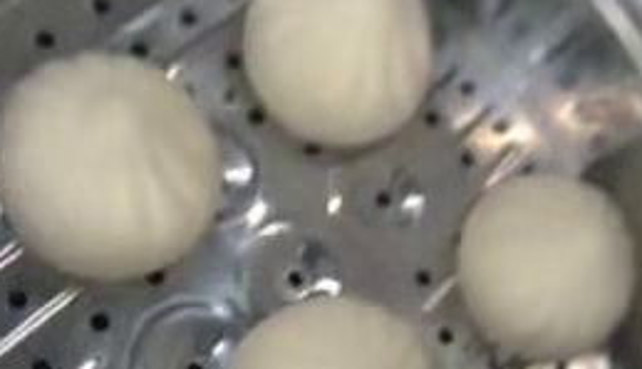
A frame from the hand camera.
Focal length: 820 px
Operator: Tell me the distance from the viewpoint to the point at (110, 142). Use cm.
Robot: 25.6
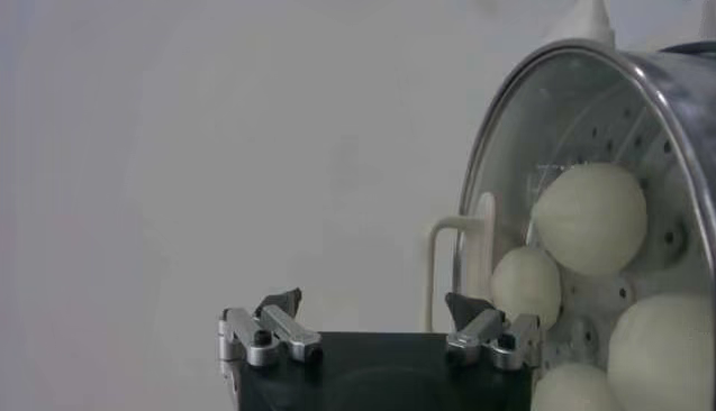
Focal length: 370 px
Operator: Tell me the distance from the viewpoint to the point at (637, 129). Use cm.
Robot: 24.4
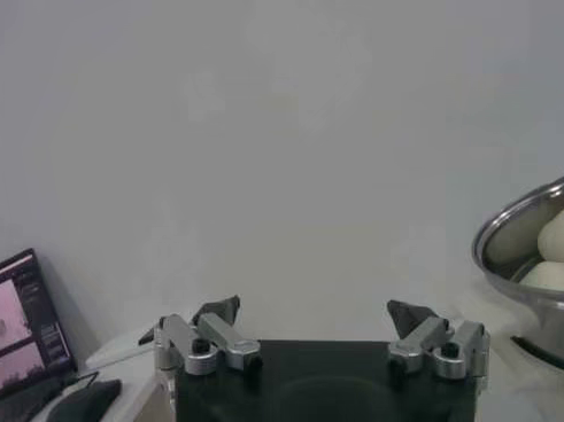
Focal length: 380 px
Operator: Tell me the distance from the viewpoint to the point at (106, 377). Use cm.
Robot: 61.4
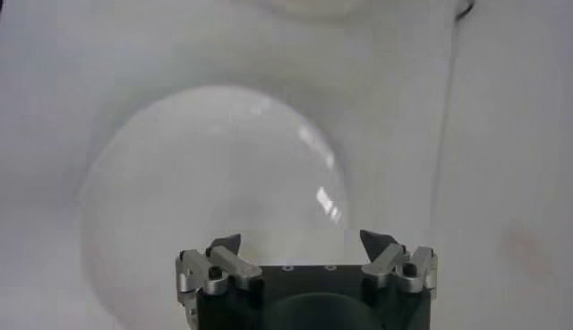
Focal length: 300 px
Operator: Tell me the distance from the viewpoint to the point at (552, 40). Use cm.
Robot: 58.2
